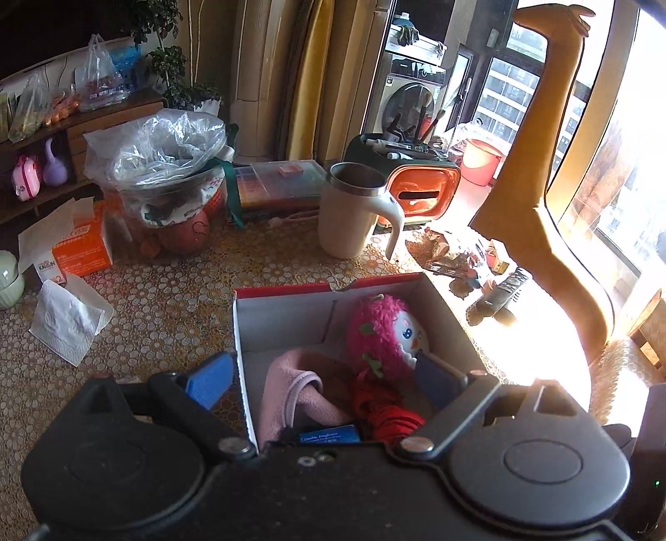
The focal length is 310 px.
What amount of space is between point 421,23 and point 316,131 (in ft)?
3.51

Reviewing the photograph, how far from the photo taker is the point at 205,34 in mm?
1118

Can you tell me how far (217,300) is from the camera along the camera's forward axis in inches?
15.65

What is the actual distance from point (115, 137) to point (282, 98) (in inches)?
56.63

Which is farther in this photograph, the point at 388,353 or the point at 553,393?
the point at 388,353

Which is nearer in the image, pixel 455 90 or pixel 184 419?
pixel 184 419

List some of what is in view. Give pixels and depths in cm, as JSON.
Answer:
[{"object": "pink plush penguin toy", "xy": [385, 330], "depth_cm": 28.7}, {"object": "cream mug", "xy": [353, 214], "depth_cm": 42.9}, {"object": "tissue pack", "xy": [329, 435], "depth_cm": 24.8}, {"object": "orange carton", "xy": [79, 249], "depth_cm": 33.9}, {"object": "knotted red cloth", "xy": [386, 412], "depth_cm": 25.4}, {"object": "red-rimmed cardboard box", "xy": [287, 309], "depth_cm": 30.3}]

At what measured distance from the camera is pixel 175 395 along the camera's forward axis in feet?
0.26

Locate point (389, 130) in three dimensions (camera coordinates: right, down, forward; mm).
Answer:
(116, -284, 518)

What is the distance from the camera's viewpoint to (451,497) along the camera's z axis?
0.145 ft

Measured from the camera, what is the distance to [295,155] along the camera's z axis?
63.30 inches

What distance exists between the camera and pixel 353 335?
0.31 metres

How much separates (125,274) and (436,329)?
432mm

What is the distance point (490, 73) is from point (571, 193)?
2.02 metres

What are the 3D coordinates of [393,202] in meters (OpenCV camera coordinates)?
(0.096, -0.118, 0.431)

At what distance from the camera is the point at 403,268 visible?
0.51 m

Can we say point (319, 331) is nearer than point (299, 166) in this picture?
Yes

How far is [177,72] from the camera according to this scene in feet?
3.92
